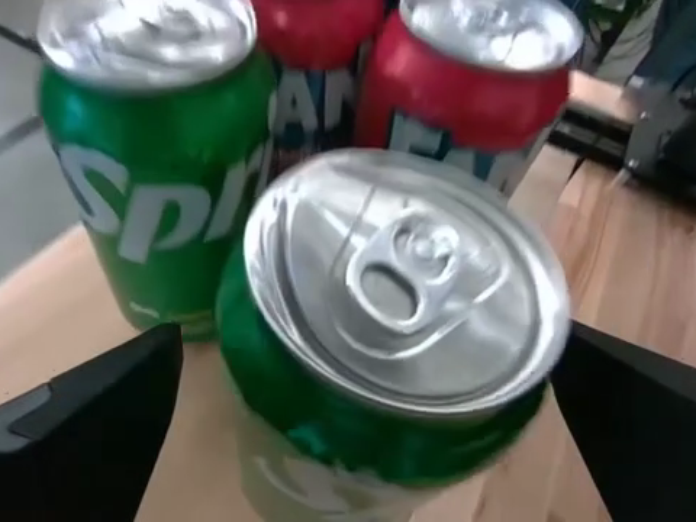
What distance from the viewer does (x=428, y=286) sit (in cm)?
8.4

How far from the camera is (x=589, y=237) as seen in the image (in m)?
0.49

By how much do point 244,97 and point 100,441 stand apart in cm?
8.4

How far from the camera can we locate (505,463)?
1.105ft

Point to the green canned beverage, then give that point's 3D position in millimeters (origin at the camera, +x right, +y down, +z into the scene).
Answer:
(390, 326), at (7, 11, 79)

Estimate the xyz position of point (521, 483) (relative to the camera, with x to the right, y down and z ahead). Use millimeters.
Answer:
(119, 154, 330)

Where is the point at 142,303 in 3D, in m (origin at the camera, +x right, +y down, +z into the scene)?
(-0.074, 0.015, 0.164)

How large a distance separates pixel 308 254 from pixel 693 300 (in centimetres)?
49.9

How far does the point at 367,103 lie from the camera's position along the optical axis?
0.498ft

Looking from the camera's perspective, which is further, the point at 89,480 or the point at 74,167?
the point at 74,167

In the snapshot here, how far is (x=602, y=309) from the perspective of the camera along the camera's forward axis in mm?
436

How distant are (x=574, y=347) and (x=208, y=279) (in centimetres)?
11.1

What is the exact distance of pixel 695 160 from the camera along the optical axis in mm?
513

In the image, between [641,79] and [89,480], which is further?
[641,79]

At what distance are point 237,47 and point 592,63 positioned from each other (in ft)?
8.50

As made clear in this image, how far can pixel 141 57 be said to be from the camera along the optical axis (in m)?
0.10

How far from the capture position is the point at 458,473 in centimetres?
8.5
